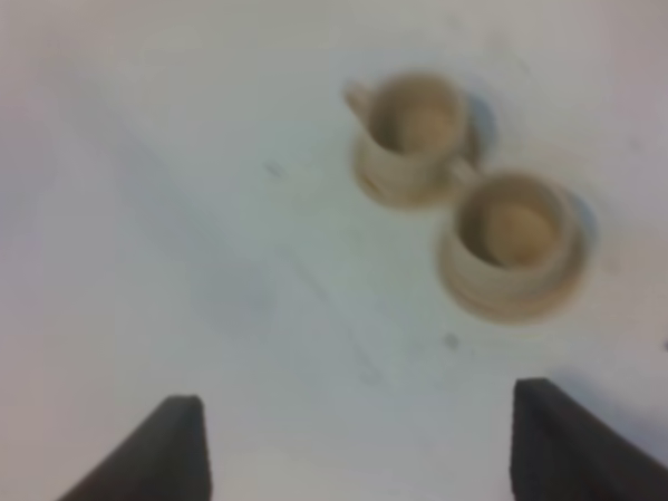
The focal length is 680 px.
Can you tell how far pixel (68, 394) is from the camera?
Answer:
Its depth is about 363 millimetres.
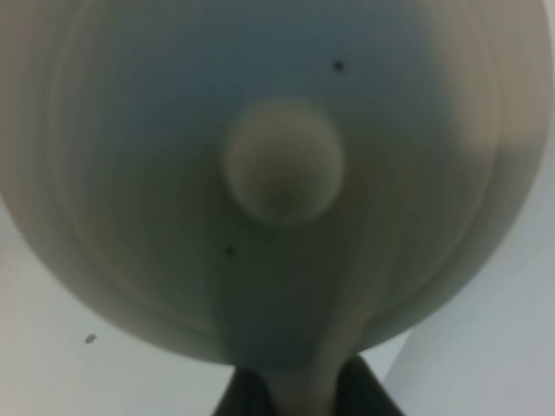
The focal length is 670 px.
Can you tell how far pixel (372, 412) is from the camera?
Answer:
Its depth is about 95 millimetres.
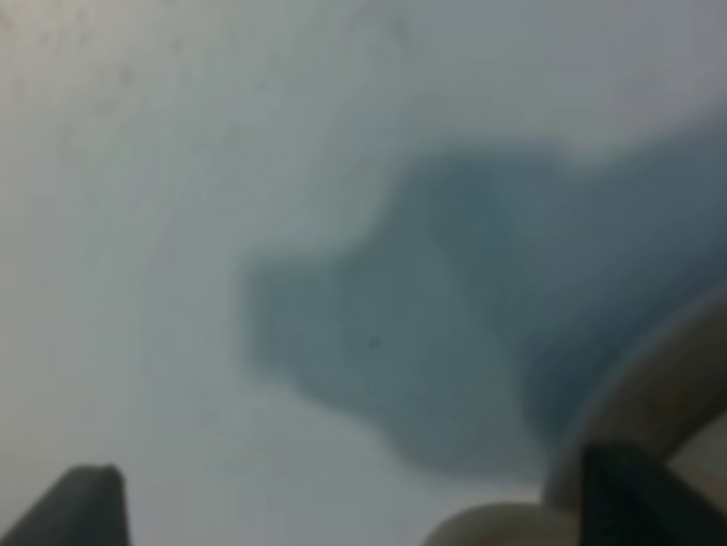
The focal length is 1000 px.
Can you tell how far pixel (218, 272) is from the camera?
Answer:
Its depth is about 158 millimetres.
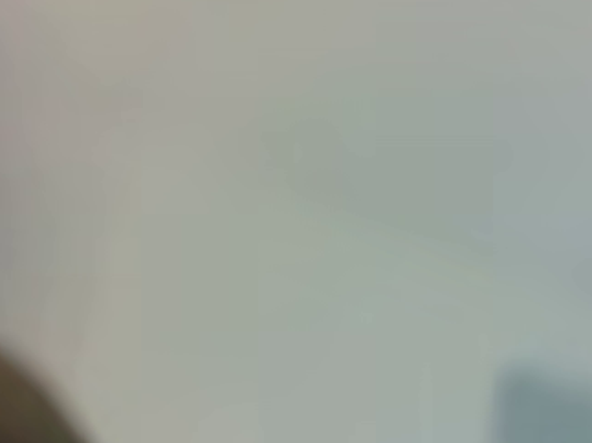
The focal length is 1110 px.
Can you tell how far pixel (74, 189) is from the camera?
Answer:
Its depth is about 316 millimetres.
